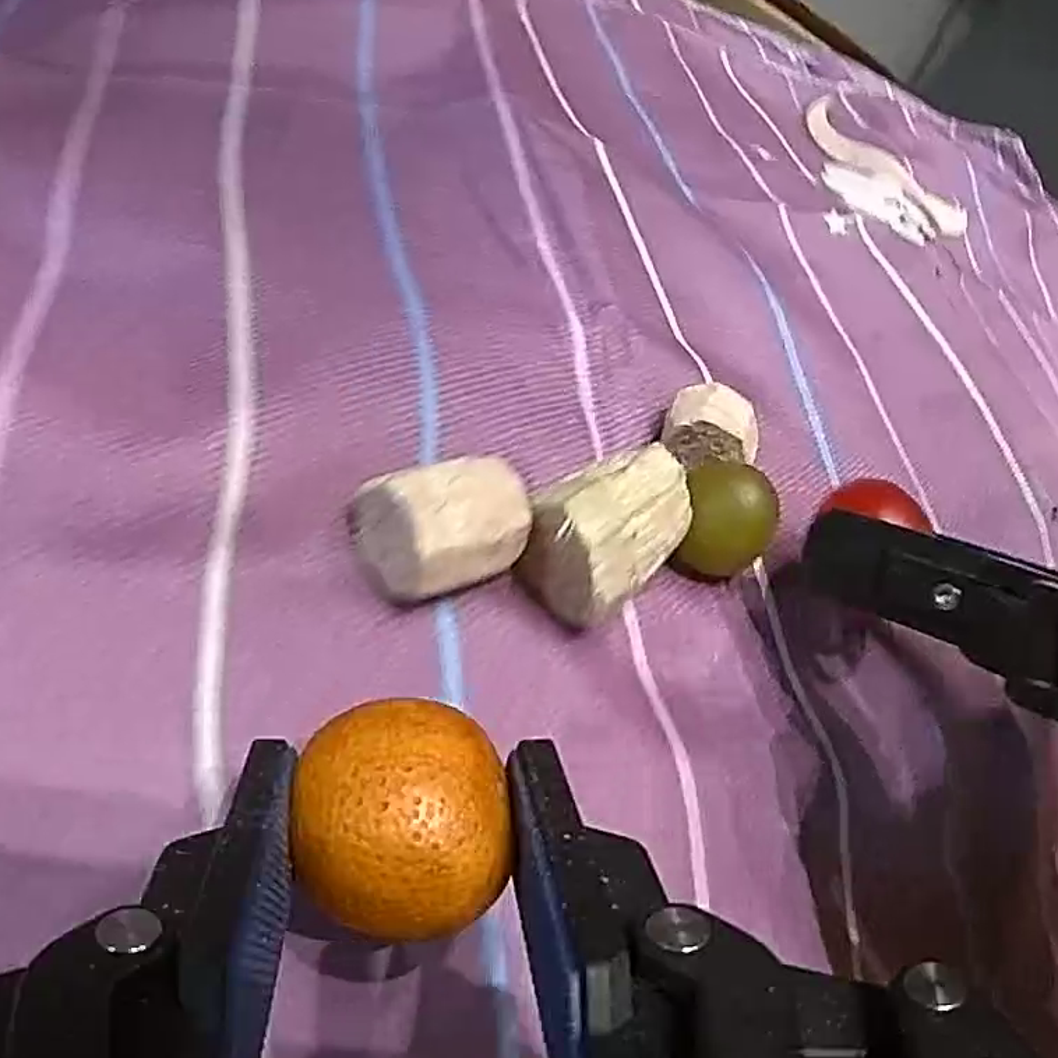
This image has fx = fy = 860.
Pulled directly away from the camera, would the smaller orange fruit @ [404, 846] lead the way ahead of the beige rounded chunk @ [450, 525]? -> no
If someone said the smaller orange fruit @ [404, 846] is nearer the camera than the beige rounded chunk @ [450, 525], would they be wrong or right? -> right
